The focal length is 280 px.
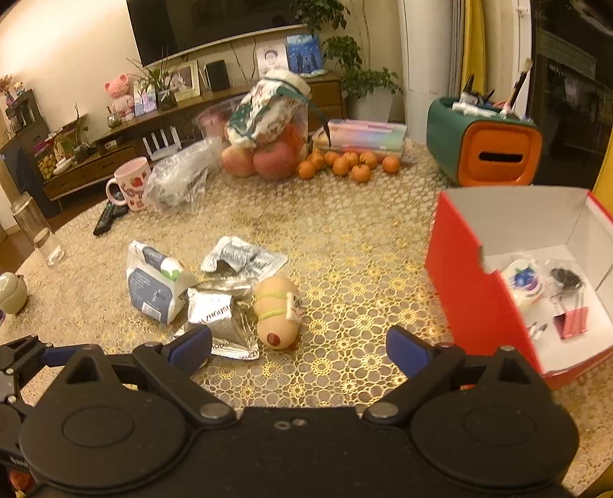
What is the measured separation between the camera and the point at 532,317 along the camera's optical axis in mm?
234

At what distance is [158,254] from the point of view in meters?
0.314

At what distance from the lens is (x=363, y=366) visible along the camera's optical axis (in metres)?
0.259

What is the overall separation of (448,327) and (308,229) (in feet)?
0.785

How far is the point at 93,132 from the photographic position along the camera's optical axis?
1698 mm

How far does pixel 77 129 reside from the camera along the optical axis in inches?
61.45

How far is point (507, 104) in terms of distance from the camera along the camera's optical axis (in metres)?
0.356

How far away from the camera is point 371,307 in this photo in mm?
306

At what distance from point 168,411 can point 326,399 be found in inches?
8.65

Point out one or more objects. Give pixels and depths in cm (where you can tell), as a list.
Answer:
- fruit bag (268, 126): 46.5 cm
- pink binder clip (571, 322)
- blueberry snack pack (523, 284): 23.5 cm
- plush toy (277, 310): 26.7 cm
- pink mug (128, 190): 51.1 cm
- red box (471, 291): 21.9 cm

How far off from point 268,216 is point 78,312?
36.5 centimetres

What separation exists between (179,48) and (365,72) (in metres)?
1.203

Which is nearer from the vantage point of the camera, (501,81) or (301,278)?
(301,278)

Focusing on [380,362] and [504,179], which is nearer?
[380,362]

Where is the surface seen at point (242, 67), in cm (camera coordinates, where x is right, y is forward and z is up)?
(-38.2, 155.2, 128.8)

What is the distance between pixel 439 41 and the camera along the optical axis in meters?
1.019

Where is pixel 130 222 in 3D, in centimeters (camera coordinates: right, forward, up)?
(-35.9, 52.5, 8.4)

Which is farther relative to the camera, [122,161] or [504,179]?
[122,161]
